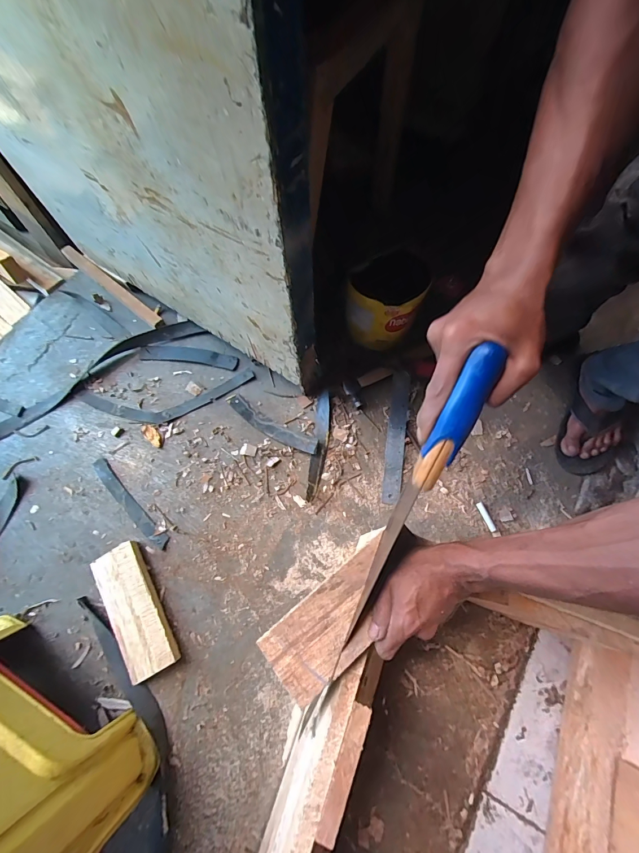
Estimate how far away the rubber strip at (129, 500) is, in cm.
68.8
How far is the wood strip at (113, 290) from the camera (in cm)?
80.8
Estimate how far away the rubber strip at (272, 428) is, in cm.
73.8
